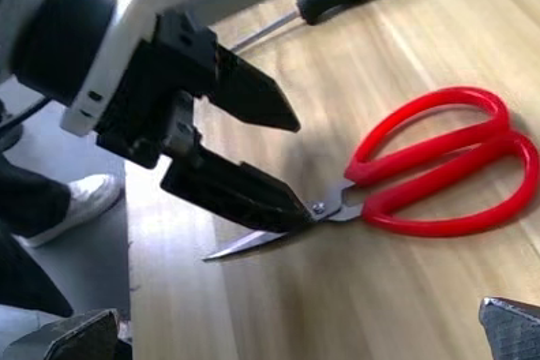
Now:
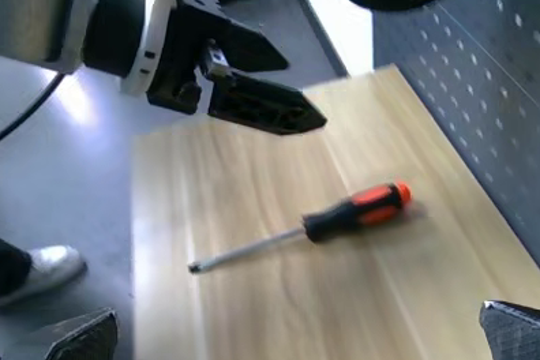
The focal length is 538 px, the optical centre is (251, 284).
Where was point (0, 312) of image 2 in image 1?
[47, 247]
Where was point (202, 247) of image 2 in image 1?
hidden
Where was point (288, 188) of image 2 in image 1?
out of view
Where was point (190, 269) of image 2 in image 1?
hidden
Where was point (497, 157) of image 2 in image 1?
out of view
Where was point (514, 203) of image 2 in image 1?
out of view
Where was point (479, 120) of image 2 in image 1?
out of view
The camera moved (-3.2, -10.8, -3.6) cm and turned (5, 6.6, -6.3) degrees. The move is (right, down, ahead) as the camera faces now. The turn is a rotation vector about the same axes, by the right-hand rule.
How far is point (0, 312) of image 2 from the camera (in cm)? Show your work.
Same point in image 1: (47, 247)
Lens distortion: small
Corrected for the turn = (47, 247) rotated by (-5, -6.6, 6.3) degrees = (-23, 267)
Parallax in y = 267 - 312 = -45 px
Pixels from centre = 267 - 284 = -17 px
Depth = (focal length * move down - pixels from centre * move ahead) / parallax = (538 * (-10.8) - (-17) * (-3.6)) / (-45) = (-5810.4 - 61.2) / (-45) = -5871.6 / (-45) = 130.5 cm
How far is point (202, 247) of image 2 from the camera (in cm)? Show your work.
Same point in image 1: hidden, so can't triangulate
Depth ≈ 44.4 cm
